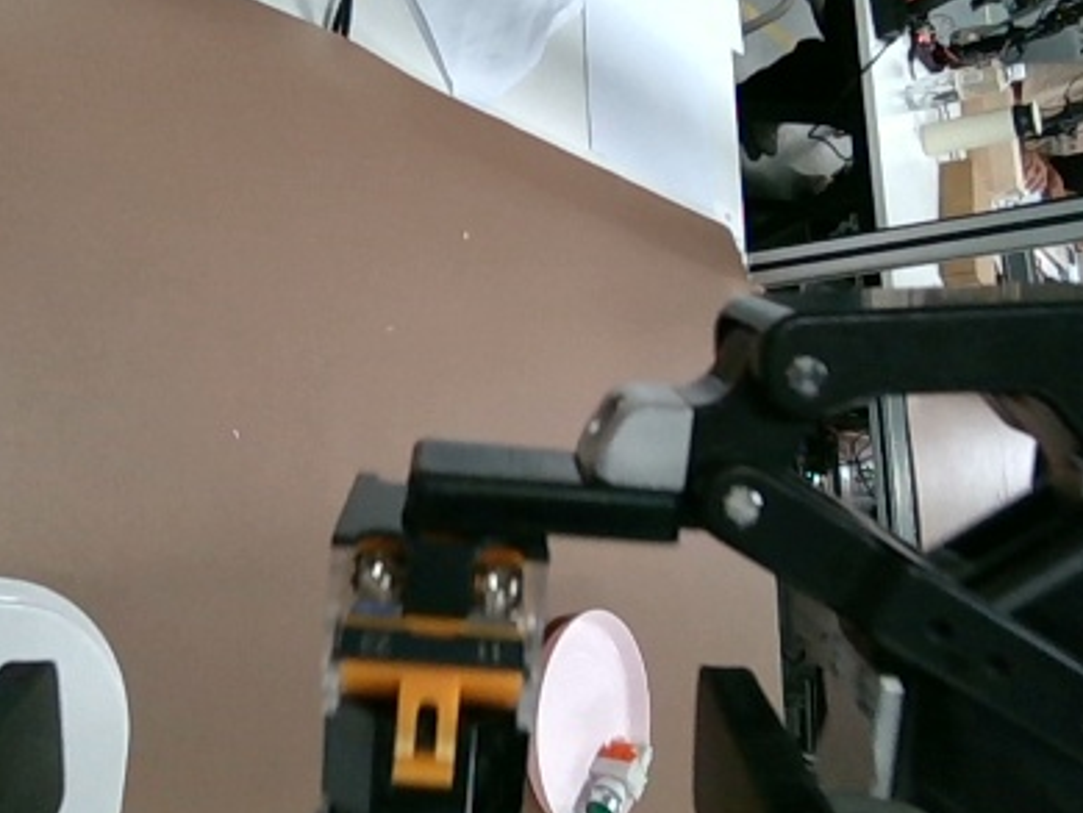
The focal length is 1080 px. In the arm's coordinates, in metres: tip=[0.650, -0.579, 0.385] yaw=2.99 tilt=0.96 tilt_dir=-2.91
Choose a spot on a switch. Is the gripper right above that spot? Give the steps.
Switch: pixel (423, 711)
Spot straight below the gripper: (377, 726)
Error right in the picture ≈ -0.010 m (as if seen from straight overhead; perspective puts the point's pixel right of the landing spot)
Error up in the picture ≈ 0.004 m
Picture right, in the arm's axes = (cos(yaw), sin(yaw)) = (cos(2.99), sin(2.99)) = (-0.989, 0.151)
Picture up, in the arm's axes = (-sin(yaw), cos(yaw)) = (-0.151, -0.989)
Move = error right · picture right + error up · picture up = -0.010 · (-0.989, 0.151) + 0.004 · (-0.151, -0.989) = (0.009, -0.005) m
Goal = tip + move = (0.650, -0.579) + (0.009, -0.005) = (0.659, -0.584) m
Distance to move = √(0.009² + (-0.005)²) = 0.010 m
Lined up (within 0.02 m)? 0.010 < 0.02, so yes
